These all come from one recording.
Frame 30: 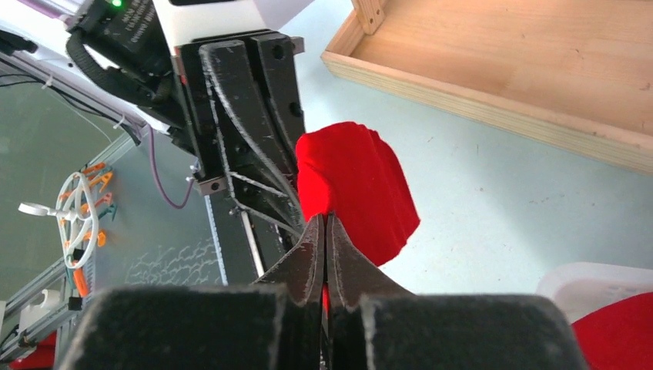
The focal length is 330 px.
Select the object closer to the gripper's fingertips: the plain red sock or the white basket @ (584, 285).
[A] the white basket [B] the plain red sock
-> B
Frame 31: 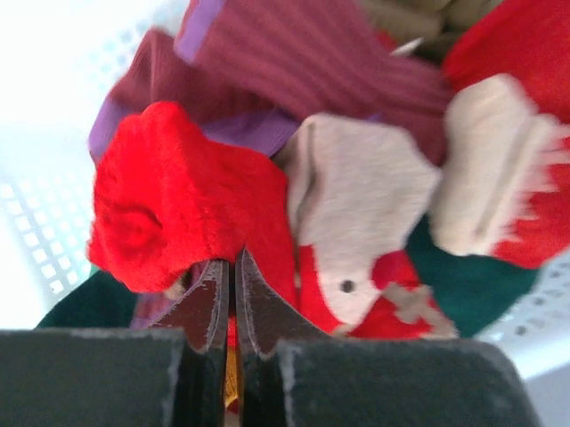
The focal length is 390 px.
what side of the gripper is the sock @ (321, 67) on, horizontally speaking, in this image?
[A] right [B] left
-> A
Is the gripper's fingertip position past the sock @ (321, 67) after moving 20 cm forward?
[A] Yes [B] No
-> A
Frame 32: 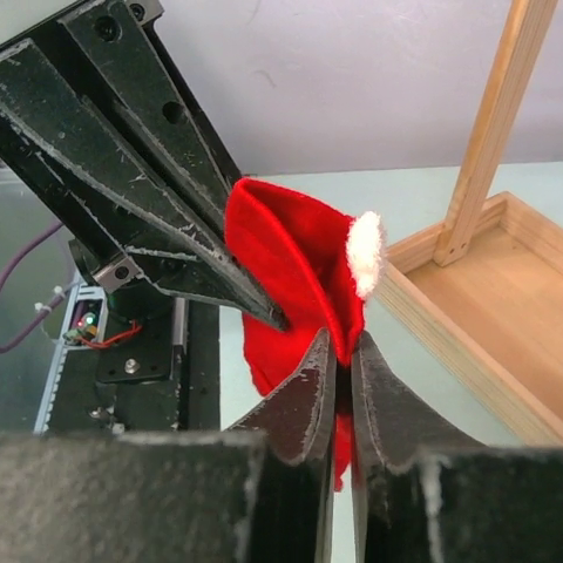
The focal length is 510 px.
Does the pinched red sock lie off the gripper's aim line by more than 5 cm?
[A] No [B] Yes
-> A
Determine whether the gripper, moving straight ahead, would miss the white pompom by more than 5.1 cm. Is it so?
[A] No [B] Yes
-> A
